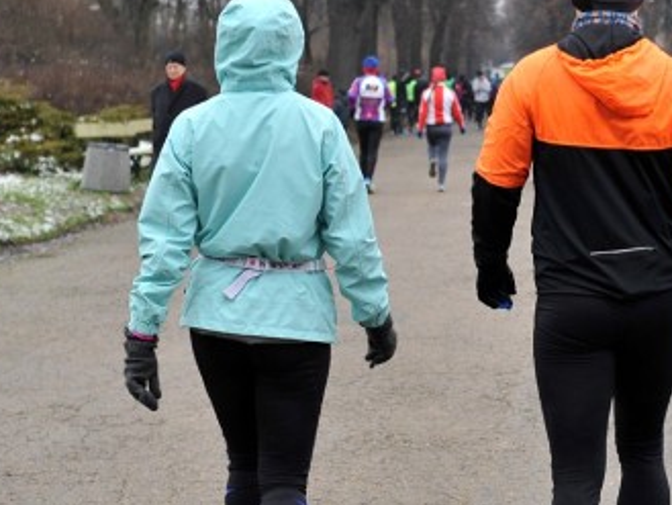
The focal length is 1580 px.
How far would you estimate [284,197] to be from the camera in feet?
13.6

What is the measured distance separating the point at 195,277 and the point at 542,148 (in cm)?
98

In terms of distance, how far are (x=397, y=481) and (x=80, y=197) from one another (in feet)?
47.3

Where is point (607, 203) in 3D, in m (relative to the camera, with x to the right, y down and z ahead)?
(0.67, -0.12, 3.87)

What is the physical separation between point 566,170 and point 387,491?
2489 millimetres

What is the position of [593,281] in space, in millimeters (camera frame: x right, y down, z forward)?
(635, 71, 3863)

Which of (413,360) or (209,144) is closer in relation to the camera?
(209,144)

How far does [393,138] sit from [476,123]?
17.7 meters

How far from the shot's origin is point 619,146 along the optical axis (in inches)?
152

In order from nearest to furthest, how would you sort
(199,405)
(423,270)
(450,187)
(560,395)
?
(560,395), (199,405), (423,270), (450,187)

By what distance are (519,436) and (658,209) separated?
127 inches

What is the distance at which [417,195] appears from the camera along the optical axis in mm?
21672

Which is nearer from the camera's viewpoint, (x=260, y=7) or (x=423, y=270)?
(x=260, y=7)

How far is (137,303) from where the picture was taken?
13.5ft

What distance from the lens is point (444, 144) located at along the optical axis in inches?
866

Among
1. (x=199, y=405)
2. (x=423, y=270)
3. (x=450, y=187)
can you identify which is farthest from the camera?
(x=450, y=187)

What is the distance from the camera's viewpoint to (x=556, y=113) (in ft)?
12.8

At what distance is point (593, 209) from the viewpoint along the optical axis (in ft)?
12.7

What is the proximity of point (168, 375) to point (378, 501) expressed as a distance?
297 cm

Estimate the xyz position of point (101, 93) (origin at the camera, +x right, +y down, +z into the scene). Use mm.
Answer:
(-4394, -3000, 30218)

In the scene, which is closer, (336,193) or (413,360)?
(336,193)

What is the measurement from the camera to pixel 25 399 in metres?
7.98

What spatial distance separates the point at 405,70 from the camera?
56.5 m
